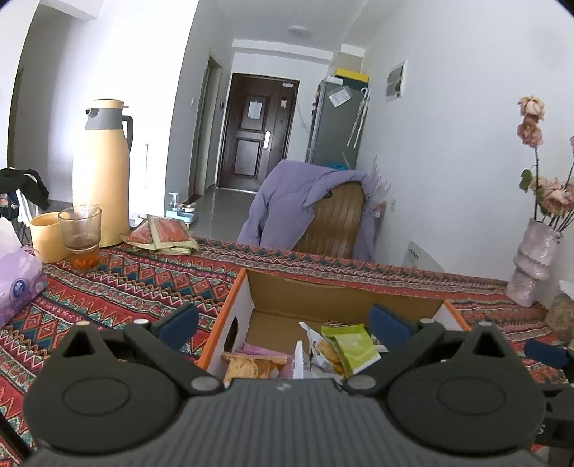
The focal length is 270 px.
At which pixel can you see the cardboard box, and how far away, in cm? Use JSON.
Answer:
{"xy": [334, 290], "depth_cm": 37.8}

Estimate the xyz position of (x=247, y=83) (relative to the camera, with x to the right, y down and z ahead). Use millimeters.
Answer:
(-651, -2714, 4071)

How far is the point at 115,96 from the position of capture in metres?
2.118

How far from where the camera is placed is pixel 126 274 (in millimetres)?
413

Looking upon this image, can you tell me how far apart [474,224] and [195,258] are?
3.662 feet

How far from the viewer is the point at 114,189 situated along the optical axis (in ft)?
1.530

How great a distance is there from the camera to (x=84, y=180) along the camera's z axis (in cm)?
42.2

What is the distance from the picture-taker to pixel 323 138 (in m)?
2.868

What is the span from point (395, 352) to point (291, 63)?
4.914 metres

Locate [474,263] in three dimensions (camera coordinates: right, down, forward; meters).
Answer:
(0.815, 0.105, 0.944)

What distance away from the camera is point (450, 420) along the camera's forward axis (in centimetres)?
3.9

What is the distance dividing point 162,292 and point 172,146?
255.3cm

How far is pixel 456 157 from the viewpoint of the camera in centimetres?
112.1

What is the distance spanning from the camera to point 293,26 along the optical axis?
284.4cm

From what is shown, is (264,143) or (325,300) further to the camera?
(264,143)

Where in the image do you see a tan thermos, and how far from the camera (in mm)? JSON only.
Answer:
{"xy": [102, 172], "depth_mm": 435}

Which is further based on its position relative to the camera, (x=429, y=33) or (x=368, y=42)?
(x=368, y=42)

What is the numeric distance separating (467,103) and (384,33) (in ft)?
6.463

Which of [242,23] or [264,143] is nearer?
[242,23]

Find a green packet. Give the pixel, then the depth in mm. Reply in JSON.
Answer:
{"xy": [353, 345], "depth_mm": 293}
